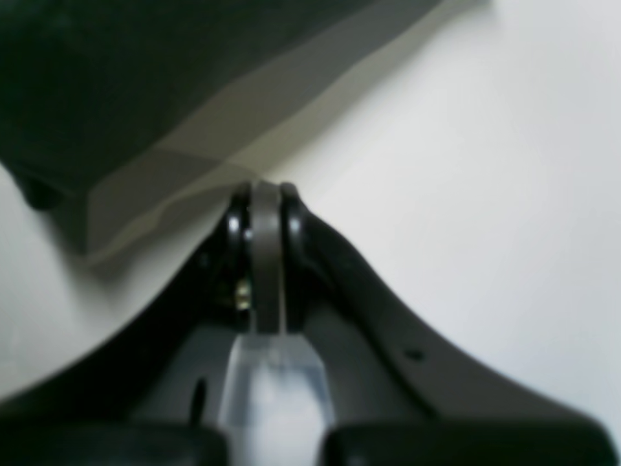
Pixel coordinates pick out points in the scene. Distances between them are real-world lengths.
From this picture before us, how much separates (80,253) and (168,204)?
0.128ft

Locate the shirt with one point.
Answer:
(50, 84)

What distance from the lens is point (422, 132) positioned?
123 millimetres

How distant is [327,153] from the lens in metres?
0.122

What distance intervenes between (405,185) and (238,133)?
0.196ft

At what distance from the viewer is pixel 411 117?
0.122 m

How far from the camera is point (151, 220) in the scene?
0.401ft

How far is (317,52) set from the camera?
0.116m

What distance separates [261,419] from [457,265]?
0.303 feet

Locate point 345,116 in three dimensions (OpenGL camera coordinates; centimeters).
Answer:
(1.1, 3.9, -12.0)

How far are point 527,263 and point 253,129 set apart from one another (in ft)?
0.345

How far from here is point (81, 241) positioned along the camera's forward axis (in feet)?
0.401

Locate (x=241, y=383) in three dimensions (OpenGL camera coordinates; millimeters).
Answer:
(-26, -57, -132)

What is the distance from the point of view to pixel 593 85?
0.397ft

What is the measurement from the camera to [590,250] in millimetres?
130
